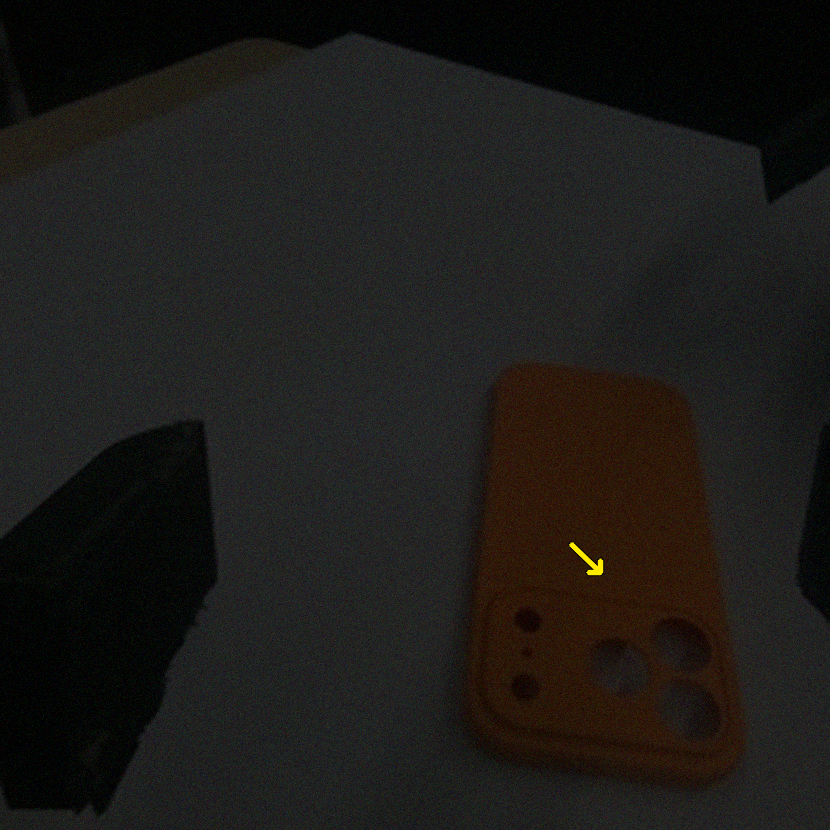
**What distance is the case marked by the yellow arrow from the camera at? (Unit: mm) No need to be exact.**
228

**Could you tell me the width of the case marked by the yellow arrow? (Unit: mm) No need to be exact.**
75

